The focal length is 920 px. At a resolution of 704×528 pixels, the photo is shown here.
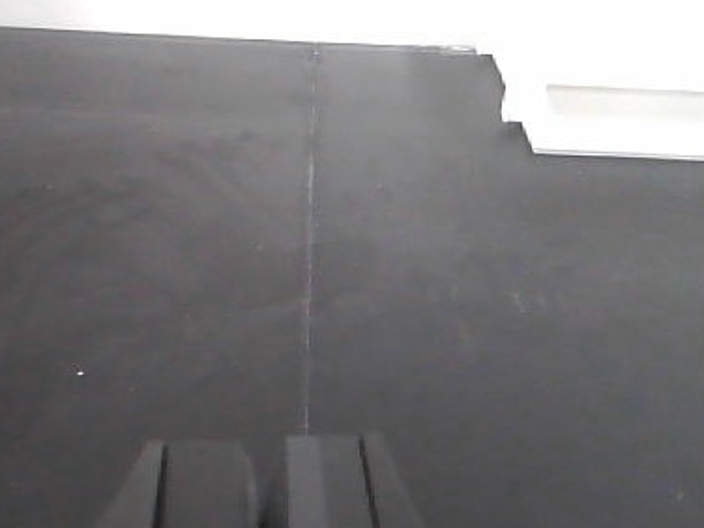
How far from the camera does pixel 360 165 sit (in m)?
0.552

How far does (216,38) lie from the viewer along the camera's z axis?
2.414ft

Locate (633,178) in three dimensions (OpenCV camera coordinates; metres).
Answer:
(0.163, -0.050, 0.561)

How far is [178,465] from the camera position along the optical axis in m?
0.104

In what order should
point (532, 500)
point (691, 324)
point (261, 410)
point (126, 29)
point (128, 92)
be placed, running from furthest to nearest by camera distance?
point (126, 29) > point (128, 92) > point (691, 324) > point (261, 410) > point (532, 500)

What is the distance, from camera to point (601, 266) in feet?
1.548

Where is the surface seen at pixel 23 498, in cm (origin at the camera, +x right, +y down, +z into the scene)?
(-11.2, 8.1, 30.8)

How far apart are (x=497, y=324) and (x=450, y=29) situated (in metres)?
0.395

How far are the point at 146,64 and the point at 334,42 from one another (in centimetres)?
15.7

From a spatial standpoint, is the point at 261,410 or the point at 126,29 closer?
the point at 261,410

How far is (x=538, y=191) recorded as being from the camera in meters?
0.537

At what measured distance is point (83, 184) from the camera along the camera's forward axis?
0.510 metres

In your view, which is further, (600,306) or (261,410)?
(600,306)

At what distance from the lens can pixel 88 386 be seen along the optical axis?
36.0 centimetres

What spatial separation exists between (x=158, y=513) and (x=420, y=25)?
2.284 feet

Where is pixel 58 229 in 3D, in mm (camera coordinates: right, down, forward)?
(-150, -18, 464)

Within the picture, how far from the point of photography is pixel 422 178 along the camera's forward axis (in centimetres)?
54.2

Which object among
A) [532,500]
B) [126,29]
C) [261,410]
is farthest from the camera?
[126,29]

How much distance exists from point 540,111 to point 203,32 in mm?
307

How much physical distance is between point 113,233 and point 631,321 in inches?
9.94

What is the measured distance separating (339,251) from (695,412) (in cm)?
17.6

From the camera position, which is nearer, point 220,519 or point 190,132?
point 220,519

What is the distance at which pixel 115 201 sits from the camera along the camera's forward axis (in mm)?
495
